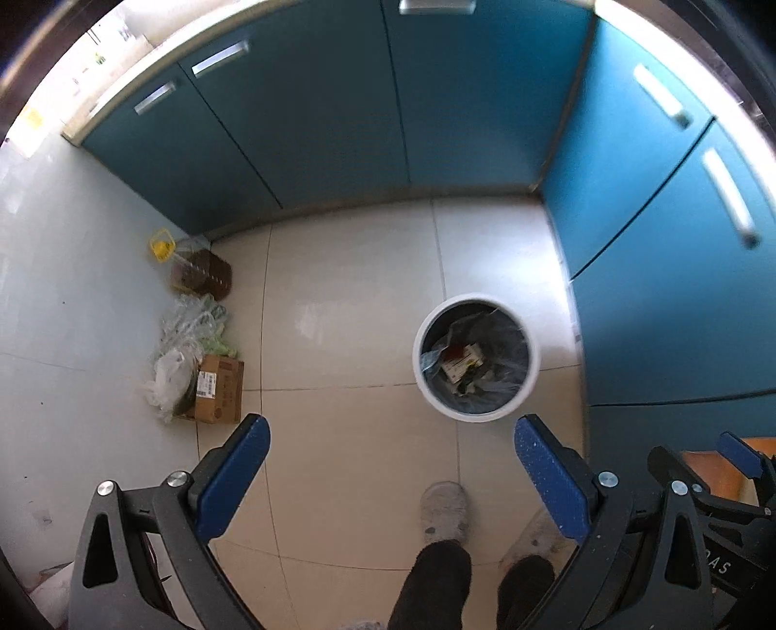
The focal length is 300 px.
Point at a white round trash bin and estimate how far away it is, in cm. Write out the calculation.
Position in the image: (533, 360)
Opposite edges: (428, 314), (520, 405)
Size in the image = √((520 − 428)² + (405 − 314)²) = 129 px
Actual size ≈ 24.0 cm
Distance = focal length × actual size / size in the image = 300 × 24.0 / 129 = 55.8 cm
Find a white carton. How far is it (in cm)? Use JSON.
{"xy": [461, 364], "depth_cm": 70.8}
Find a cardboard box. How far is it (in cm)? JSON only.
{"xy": [220, 395], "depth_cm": 72.3}
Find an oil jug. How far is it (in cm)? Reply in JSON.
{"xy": [198, 274], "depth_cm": 78.0}
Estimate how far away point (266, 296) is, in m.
0.896
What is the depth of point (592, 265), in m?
0.566
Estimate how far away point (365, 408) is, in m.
0.785
